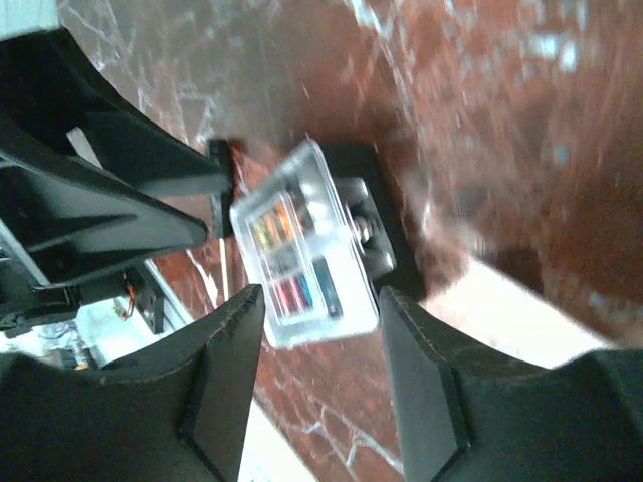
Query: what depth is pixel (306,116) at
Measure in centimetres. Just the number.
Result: 21.6
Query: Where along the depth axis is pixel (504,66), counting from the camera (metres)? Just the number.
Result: 0.137
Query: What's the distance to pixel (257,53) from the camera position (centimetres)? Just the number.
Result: 23.6
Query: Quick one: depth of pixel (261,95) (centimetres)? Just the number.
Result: 24.1
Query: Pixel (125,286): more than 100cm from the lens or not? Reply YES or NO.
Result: NO
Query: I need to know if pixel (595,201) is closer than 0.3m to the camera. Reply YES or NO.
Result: YES
